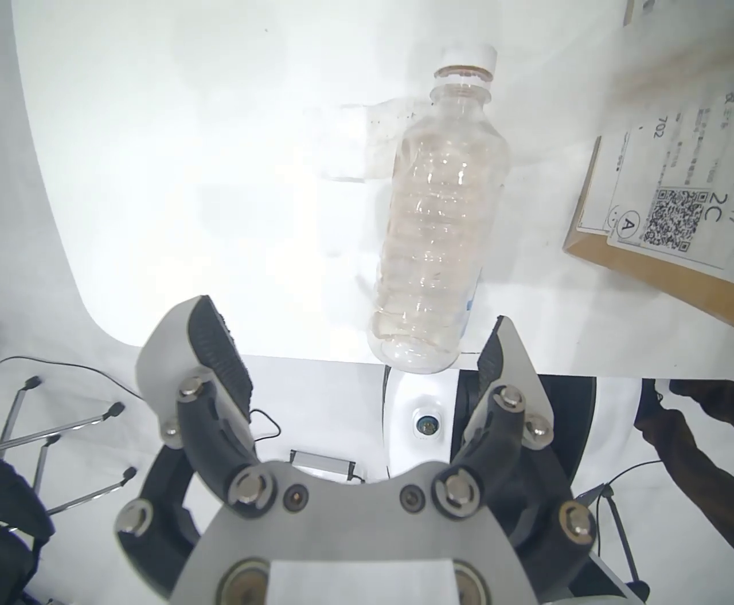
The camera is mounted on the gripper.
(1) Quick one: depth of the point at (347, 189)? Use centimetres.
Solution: Approx. 19.3 centimeters
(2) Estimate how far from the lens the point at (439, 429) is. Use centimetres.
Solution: Approx. 59.0 centimeters
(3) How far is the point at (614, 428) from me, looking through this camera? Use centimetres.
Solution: Approx. 60.9 centimeters
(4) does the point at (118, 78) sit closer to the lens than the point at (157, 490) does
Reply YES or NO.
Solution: NO
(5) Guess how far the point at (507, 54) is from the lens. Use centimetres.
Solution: Approx. 15.3 centimeters
